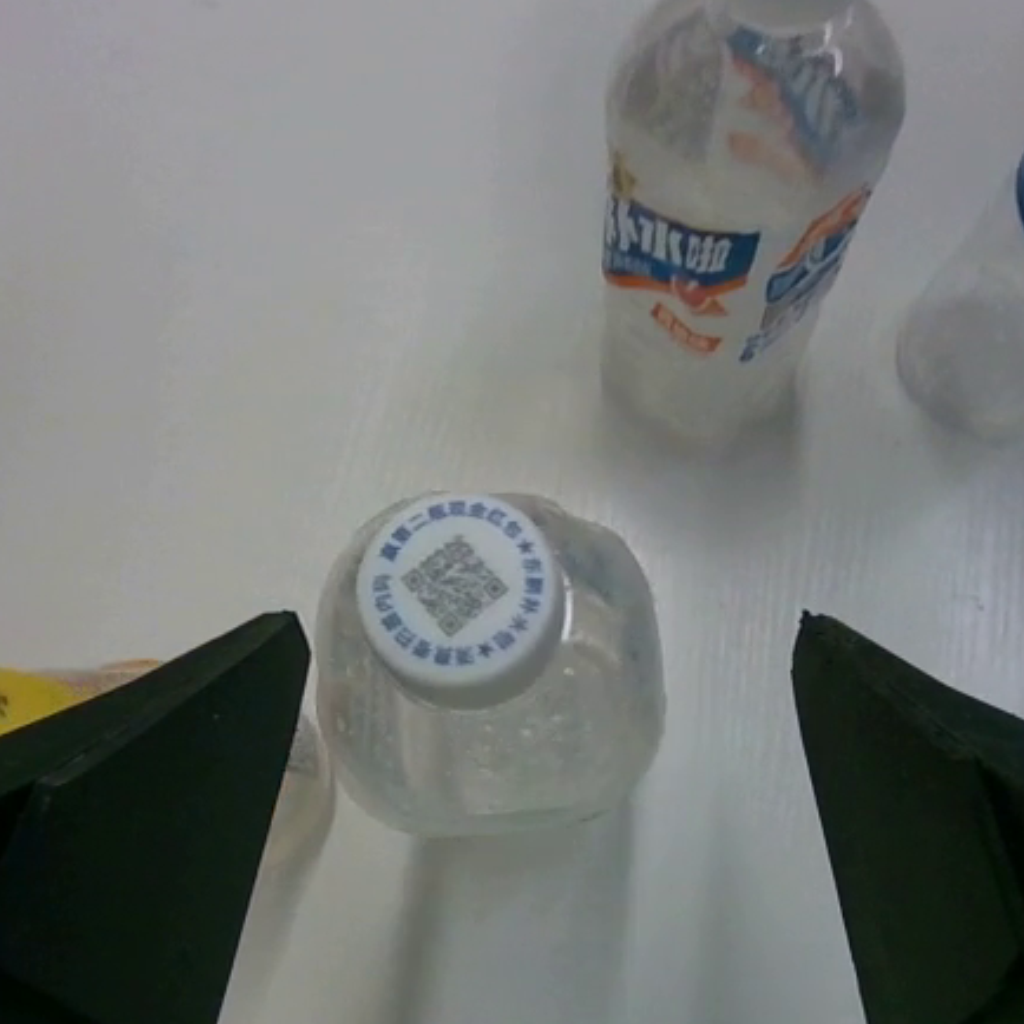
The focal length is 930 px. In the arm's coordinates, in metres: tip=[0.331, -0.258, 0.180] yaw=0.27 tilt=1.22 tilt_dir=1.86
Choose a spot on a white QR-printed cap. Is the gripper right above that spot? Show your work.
White QR-printed cap: pixel (461, 574)
Going straight down, the gripper lands at: (540, 642)
Gap right in the image: about -0.009 m
Gap up in the image: about 0.005 m
Image right, in the arm's axes = (cos(yaw), sin(yaw)) = (cos(0.27), sin(0.27)) = (0.964, 0.267)
Image up, in the arm's axes = (-sin(yaw), cos(yaw)) = (-0.267, 0.964)
Move = gap right * image right + gap up * image up = -0.009 * (0.964, 0.267) + 0.005 * (-0.267, 0.964) = (-0.010, 0.002) m
Goal = tip + move = (0.331, -0.258) + (-0.010, 0.002) = (0.321, -0.256) m
Length of the move = sqrt((-0.010)^2 + 0.002^2) = 0.010 m
Lined up (within 0.02 m)? 0.010 < 0.02, so yes
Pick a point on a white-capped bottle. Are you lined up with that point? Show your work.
White-capped bottle: pixel (753, 114)
Going straight down, the gripper lands at: (540, 642)
Gap right in the image: about 0.045 m
Gap up in the image: about 0.117 m
Image right, in the arm's axes = (cos(yaw), sin(yaw)) = (cos(0.27), sin(0.27)) = (0.964, 0.267)
Image up, in the arm's axes = (-sin(yaw), cos(yaw)) = (-0.267, 0.964)
Move = gap right * image right + gap up * image up = 0.045 * (0.964, 0.267) + 0.117 * (-0.267, 0.964) = (0.012, 0.125) m
Goal = tip + move = (0.331, -0.258) + (0.012, 0.125) = (0.343, -0.133) m
Length of the move = sqrt(0.012^2 + 0.125^2) = 0.126 m
Lined up (within 0.02 m)? 0.126 >= 0.02, so no
